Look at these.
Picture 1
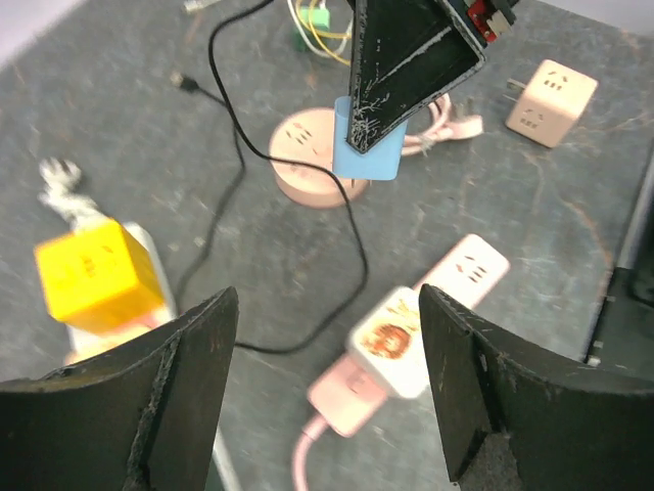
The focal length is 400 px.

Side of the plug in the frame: right.
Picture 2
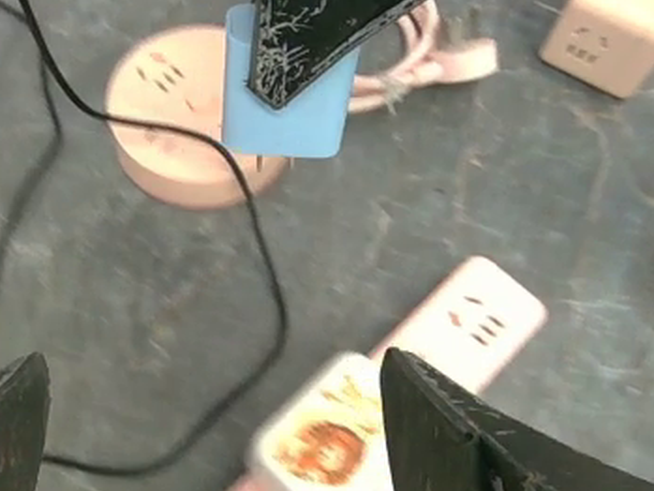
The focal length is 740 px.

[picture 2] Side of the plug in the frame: right.
